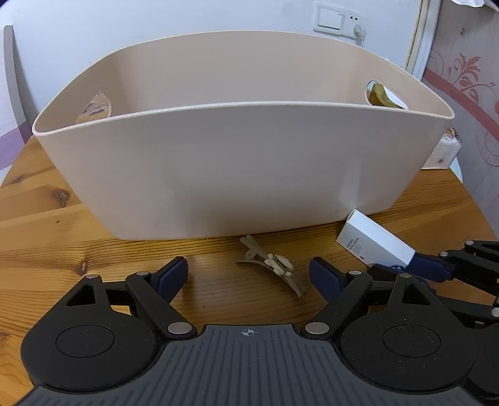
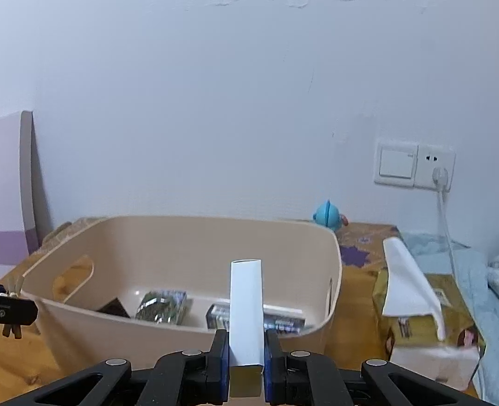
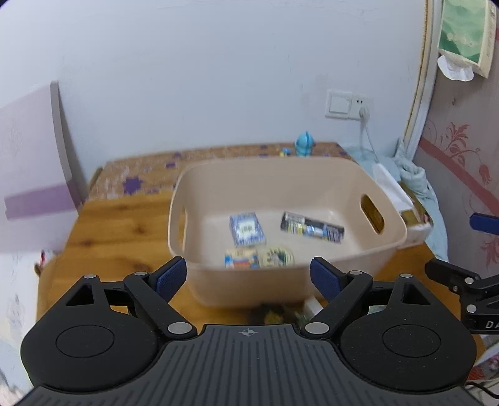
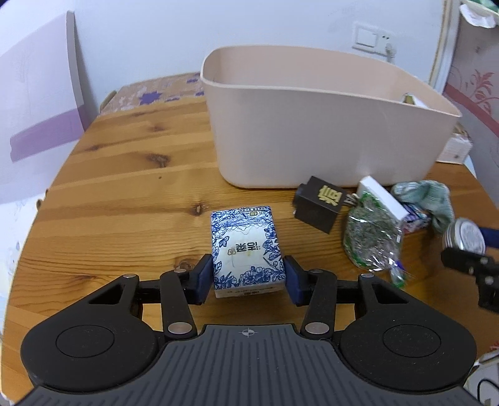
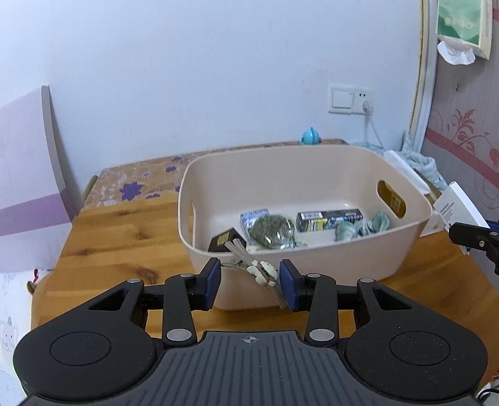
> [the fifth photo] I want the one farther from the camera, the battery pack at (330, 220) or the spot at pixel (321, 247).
the battery pack at (330, 220)
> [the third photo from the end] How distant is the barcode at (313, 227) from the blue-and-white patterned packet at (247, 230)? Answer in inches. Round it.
approximately 4 inches
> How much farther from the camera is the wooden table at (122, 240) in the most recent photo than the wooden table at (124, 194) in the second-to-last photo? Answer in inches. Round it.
5 inches
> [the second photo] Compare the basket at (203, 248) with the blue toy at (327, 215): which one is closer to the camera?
the basket
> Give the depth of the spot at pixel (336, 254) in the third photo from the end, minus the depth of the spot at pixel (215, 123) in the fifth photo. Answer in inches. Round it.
-10 inches
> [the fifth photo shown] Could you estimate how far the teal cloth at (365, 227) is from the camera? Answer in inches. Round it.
approximately 14 inches
